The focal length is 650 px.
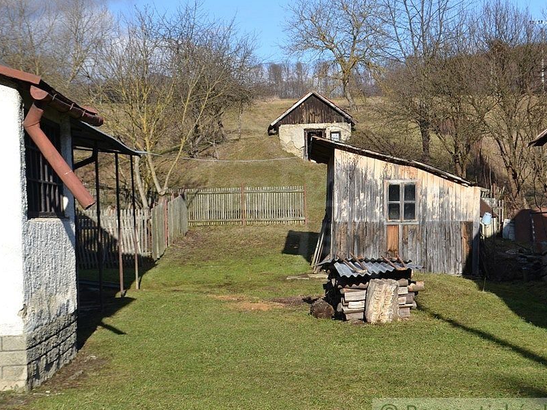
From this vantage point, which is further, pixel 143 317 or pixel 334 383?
pixel 143 317

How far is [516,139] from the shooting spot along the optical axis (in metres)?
28.8

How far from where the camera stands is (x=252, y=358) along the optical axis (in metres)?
9.02

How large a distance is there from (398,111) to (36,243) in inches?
1023

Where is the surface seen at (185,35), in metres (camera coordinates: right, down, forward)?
(-4.33, -8.31, 31.75)

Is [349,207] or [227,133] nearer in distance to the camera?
[349,207]

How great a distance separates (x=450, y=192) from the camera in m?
18.0

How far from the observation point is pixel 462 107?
96.7 feet

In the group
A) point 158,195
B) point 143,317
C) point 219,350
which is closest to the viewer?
point 219,350

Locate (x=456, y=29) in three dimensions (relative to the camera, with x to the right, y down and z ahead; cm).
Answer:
(968, -929, 3428)

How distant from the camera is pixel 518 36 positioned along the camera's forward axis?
30088 millimetres

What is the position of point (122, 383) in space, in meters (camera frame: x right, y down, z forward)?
(-1.81, 2.14, 7.82)

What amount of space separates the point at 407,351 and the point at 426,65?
25.6 m

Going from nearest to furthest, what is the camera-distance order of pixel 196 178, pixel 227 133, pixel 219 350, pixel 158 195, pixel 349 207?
pixel 219 350, pixel 349 207, pixel 158 195, pixel 196 178, pixel 227 133

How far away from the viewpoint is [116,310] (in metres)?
13.1

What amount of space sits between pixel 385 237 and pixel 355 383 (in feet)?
34.3

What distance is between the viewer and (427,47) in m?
36.6

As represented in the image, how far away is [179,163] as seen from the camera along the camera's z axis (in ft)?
133

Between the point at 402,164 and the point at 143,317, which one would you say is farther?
the point at 402,164

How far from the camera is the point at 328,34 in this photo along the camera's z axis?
153 feet

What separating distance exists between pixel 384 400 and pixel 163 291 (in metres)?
9.90

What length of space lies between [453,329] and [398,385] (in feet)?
11.9

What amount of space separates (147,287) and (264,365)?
28.6 feet
